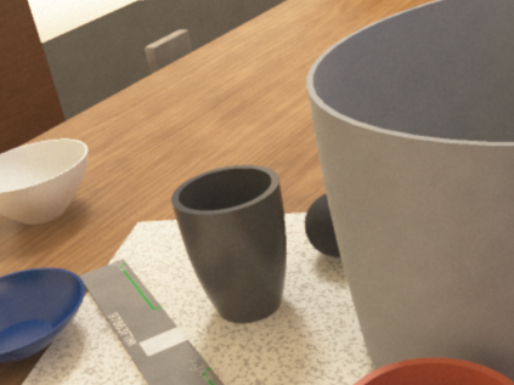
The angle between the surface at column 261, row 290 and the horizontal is 78°.
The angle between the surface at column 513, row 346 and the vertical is 5°.
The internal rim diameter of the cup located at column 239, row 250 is 5 cm.
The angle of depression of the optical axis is 25°.
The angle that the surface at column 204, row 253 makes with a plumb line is 4°.
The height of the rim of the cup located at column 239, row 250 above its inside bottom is 8 cm.
